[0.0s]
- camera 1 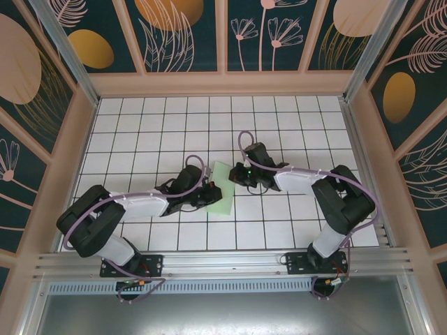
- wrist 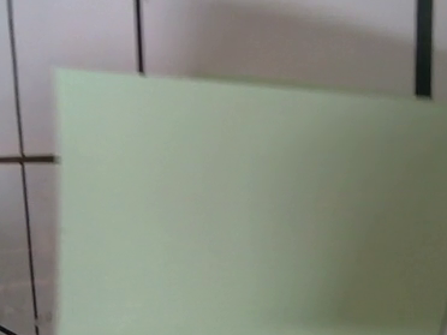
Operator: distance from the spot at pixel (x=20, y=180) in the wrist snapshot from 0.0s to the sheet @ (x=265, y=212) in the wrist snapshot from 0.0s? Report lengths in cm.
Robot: 16.5cm
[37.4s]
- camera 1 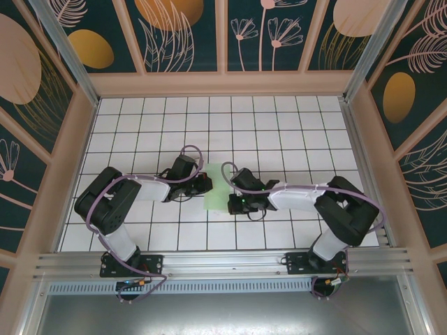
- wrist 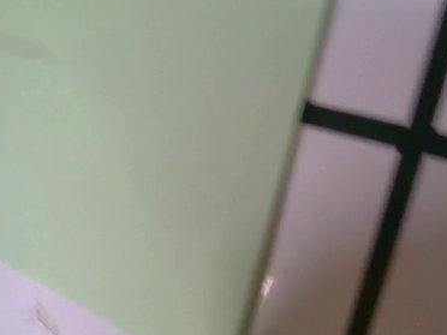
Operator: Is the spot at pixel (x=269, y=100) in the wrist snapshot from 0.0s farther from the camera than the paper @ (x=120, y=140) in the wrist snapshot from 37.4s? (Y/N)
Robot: Y
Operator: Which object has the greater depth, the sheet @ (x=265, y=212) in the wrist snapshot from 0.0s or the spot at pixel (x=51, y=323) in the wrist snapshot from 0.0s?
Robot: The spot at pixel (x=51, y=323) in the wrist snapshot from 0.0s
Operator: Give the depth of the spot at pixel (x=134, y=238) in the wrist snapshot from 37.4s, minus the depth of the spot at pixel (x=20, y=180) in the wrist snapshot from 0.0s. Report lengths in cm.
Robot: -14.4cm
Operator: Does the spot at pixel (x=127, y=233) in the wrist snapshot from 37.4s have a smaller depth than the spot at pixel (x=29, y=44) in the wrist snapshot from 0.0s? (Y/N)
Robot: Y
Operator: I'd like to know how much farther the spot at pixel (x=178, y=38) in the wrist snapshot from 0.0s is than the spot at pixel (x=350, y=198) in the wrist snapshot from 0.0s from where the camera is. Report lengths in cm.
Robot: 4.7cm
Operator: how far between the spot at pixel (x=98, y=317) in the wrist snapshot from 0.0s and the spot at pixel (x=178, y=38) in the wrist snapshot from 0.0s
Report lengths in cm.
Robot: 9.6cm
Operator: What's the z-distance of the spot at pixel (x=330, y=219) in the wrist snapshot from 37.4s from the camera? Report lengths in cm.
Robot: 8.1cm
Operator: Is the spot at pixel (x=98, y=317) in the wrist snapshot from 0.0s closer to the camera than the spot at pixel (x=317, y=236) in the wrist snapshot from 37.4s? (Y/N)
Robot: N
